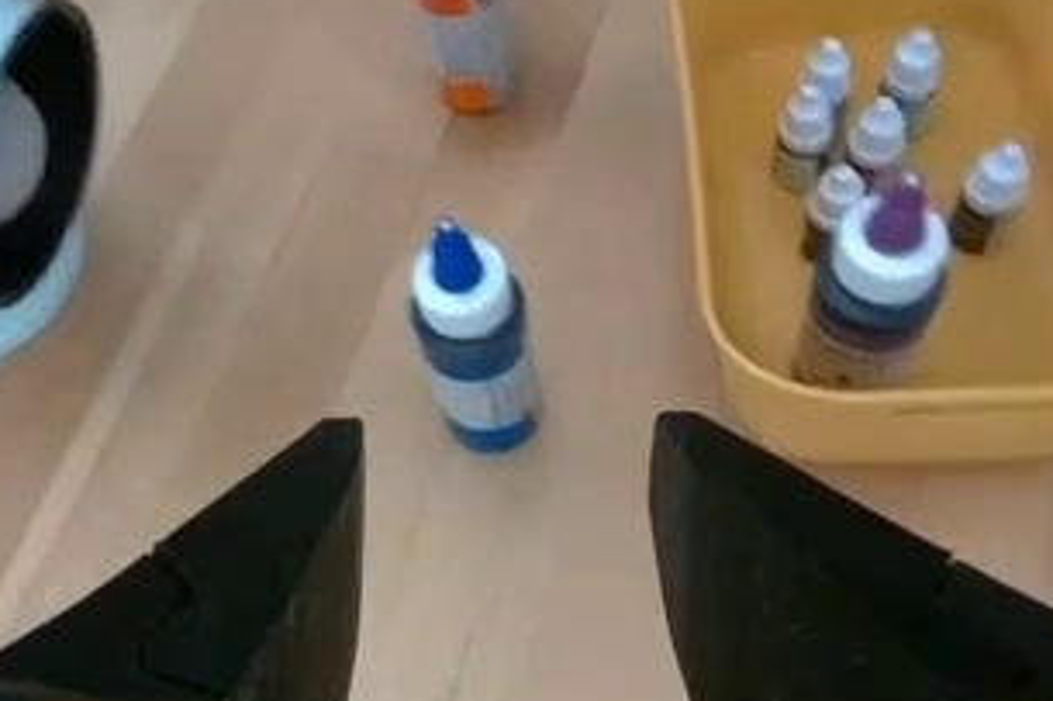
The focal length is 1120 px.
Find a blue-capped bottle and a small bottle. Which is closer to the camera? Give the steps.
Blue-capped bottle: at (464, 291), depth ≈ 31.5 cm
Small bottle: at (992, 188), depth ≈ 35.8 cm
Compare the depths: 31.5 < 35.8
Answer: blue-capped bottle
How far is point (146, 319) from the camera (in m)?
0.448
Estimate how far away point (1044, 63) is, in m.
0.396
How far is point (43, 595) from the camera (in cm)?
39.5
